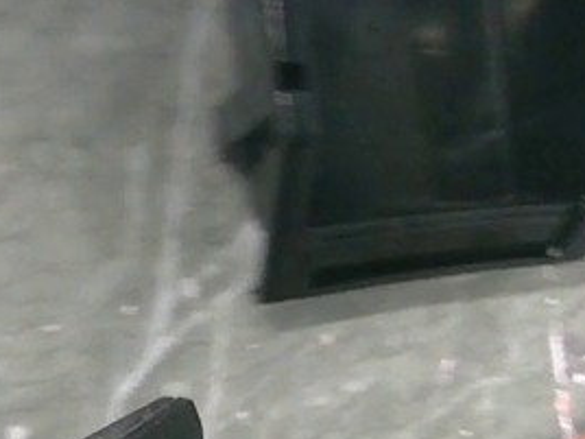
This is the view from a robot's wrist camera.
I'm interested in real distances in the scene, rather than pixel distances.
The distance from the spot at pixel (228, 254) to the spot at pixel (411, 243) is 6.2 centimeters.
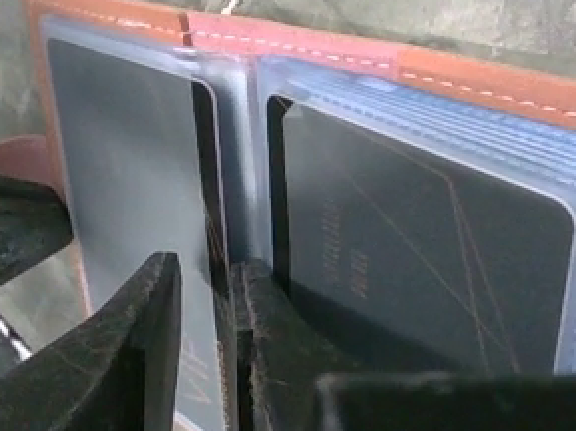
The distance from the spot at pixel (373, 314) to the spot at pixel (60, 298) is 13.3 centimeters.
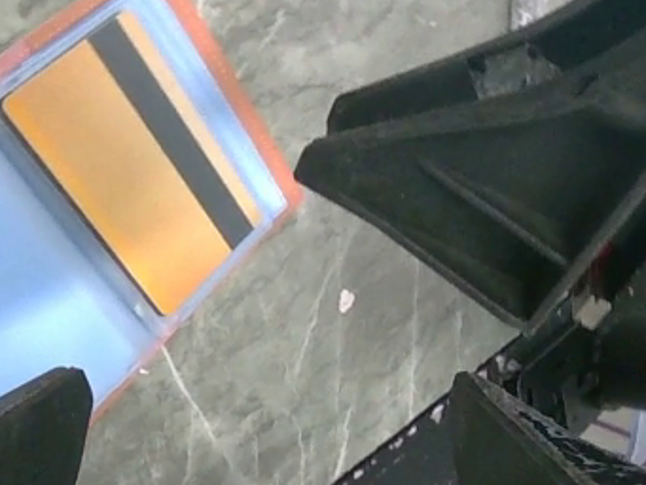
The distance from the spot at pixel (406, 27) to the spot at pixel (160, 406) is 20.4 centimeters.
